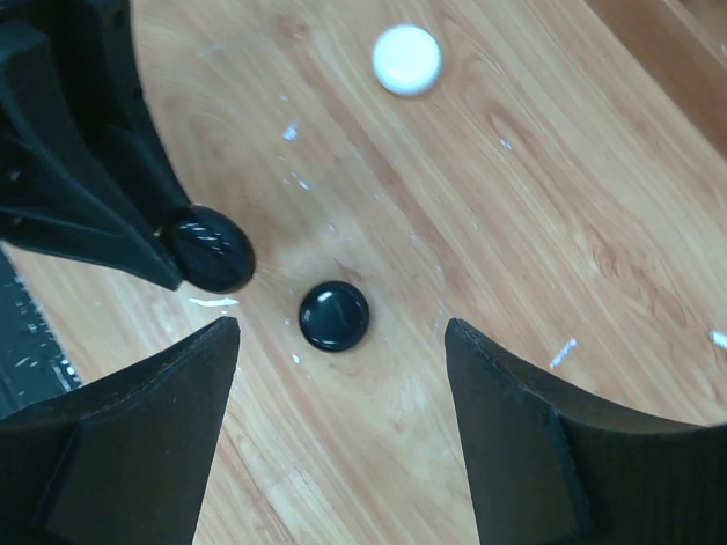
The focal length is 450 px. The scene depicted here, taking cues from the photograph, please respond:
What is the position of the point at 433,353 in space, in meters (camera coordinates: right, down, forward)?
(0.049, 0.057, 0.316)

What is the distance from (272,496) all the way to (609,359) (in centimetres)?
25.2

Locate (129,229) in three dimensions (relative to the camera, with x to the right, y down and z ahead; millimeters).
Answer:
(-102, -19, 193)

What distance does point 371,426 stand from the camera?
311 mm

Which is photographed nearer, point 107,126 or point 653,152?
point 107,126

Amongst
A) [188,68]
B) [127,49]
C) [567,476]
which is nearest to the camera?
[567,476]

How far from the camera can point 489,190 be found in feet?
1.077

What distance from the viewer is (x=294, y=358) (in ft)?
1.040

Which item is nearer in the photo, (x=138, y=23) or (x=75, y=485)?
(x=75, y=485)

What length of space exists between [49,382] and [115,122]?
224 mm

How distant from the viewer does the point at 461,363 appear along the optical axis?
0.127 metres

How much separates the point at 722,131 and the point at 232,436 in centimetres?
40.5

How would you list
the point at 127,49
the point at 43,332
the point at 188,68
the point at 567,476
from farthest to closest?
the point at 188,68, the point at 43,332, the point at 127,49, the point at 567,476

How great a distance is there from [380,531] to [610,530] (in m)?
0.283

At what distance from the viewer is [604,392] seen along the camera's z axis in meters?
0.311

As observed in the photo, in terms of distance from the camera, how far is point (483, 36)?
1.121ft

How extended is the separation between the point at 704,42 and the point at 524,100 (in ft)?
0.362

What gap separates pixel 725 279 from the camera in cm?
31.8

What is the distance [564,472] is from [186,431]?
81mm

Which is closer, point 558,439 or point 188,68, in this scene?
point 558,439

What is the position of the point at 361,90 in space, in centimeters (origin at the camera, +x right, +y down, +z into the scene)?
(-0.1, -13.7, 33.9)

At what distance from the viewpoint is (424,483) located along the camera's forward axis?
30.6 centimetres

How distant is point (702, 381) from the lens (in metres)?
0.311
